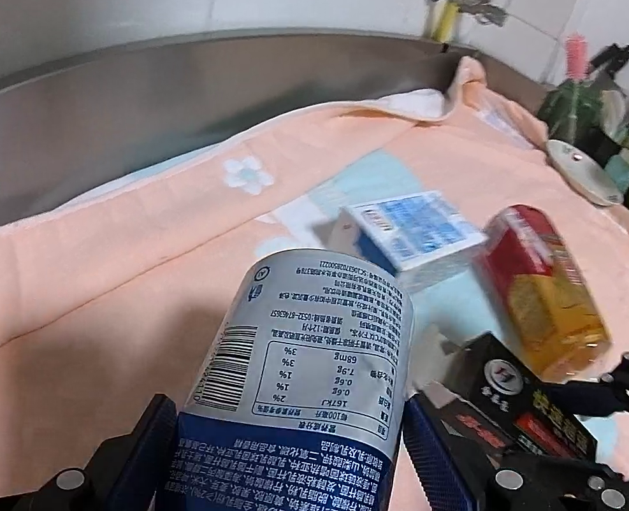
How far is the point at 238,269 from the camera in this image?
0.26 meters

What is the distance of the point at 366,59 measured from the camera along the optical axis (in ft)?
1.43

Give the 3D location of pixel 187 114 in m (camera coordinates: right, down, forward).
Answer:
(-0.100, -0.115, 0.291)

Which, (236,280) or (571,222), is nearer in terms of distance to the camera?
(236,280)

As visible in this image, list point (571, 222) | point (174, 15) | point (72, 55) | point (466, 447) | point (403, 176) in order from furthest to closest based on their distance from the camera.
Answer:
point (571, 222)
point (403, 176)
point (174, 15)
point (72, 55)
point (466, 447)

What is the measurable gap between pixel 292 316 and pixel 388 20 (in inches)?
19.26

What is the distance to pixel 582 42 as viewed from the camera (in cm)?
55.6

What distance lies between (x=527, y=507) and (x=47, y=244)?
0.26m

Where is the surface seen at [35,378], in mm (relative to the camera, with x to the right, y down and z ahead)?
(-148, 62, 163)

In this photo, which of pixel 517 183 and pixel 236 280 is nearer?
pixel 236 280

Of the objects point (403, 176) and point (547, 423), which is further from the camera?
point (403, 176)

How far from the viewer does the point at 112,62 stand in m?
0.21

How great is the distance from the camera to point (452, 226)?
0.940ft

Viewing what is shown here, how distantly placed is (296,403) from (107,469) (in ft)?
0.16

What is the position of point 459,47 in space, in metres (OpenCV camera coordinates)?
(0.268, -0.387, 0.616)

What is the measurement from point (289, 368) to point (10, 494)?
16.0cm

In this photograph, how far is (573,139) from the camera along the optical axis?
698 millimetres

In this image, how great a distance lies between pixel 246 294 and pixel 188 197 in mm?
173

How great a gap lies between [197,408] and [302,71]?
35.5 cm

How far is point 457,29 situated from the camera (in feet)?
2.01

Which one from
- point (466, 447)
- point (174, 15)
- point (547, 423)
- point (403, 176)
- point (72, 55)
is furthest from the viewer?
point (403, 176)

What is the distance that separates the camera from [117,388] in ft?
0.58

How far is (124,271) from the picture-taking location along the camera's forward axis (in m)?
0.22
